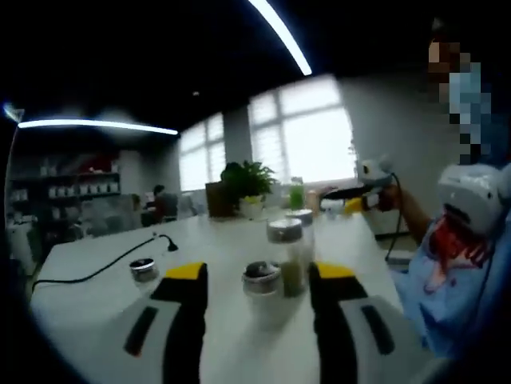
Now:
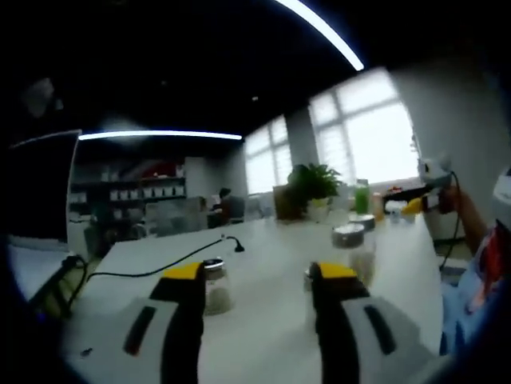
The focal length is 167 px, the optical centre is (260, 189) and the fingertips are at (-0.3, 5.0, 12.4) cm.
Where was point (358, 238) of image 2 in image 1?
[296, 232]
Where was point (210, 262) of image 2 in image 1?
[141, 263]
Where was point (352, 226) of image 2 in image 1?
[289, 221]
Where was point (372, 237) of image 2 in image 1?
[310, 231]
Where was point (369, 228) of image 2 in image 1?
[306, 223]
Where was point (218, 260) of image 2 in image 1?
[149, 260]
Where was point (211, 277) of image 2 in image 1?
[143, 278]
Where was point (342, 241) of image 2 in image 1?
[279, 236]
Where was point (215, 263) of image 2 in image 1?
[146, 263]
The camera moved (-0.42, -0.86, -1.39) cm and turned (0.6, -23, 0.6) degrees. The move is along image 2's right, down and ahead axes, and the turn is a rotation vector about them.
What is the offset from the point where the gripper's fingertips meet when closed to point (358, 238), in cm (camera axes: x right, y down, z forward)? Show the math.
Same point in image 1: (296, 232)
Lens distortion: too large to triangulate
Depth ~ 20.7 cm
Right of the camera ~ 14.3 cm
Down from the camera ~ 7.0 cm
Offset = (right, down, depth) - fingertips = (14.3, 7.0, 20.7) - (-0.3, 5.0, 12.4) = (14.6, 2.0, 8.3) cm
Between the fingers? no
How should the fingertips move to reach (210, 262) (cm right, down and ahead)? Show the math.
Same point in image 1: (141, 263)
Lens distortion: too large to triangulate
Depth ~ 24.5 cm
Right of the camera ~ -8.1 cm
Down from the camera ~ 11.8 cm
Offset = (right, down, depth) - fingertips = (-8.1, 11.8, 24.5) - (-0.3, 5.0, 12.4) = (-7.8, 6.8, 12.1) cm
Between the fingers? no
